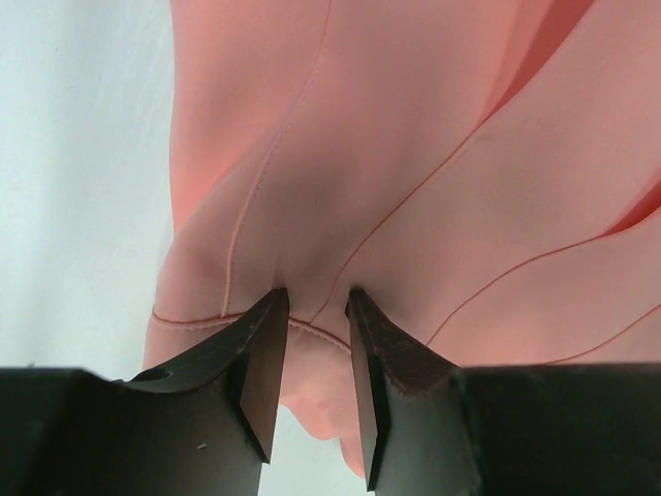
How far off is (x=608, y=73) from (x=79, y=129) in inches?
6.35

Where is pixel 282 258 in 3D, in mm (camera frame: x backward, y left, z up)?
(-140, 18, -2)

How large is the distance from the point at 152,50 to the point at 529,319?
0.164 m

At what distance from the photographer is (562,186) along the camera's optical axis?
5.27 inches

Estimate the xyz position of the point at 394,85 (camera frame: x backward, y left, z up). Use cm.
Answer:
(-11.4, -1.7, 4.8)

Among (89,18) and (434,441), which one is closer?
(434,441)

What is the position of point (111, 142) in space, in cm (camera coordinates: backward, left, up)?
(-12.8, 7.1, 3.6)

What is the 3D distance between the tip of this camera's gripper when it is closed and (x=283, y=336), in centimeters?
1.9

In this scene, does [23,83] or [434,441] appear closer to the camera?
[434,441]

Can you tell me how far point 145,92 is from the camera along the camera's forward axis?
0.118 metres

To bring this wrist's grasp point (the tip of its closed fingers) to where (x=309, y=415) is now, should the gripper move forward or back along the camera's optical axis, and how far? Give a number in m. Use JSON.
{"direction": "forward", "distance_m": 0.033}

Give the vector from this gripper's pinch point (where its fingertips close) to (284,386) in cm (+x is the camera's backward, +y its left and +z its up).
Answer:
(-1.9, 1.5, -3.9)

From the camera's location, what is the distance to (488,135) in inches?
4.89

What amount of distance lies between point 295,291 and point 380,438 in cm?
8.9

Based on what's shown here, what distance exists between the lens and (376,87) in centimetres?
11.4

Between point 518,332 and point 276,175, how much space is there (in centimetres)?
11.8

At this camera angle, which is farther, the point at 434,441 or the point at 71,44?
the point at 71,44

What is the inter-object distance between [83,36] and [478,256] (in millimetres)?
141

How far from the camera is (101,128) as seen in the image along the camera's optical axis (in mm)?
126

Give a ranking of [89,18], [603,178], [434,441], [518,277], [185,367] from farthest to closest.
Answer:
1. [518,277]
2. [603,178]
3. [89,18]
4. [185,367]
5. [434,441]

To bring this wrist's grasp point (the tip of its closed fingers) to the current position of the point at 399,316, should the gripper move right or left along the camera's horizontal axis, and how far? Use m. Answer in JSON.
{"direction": "right", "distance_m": 0.031}

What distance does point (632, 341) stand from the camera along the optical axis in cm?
16.9

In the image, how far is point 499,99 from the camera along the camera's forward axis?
0.120 m

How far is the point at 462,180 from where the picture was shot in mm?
130

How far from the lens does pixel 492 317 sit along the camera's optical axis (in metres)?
0.163

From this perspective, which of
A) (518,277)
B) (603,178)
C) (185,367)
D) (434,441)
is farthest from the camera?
(518,277)

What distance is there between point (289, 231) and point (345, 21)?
0.064 m
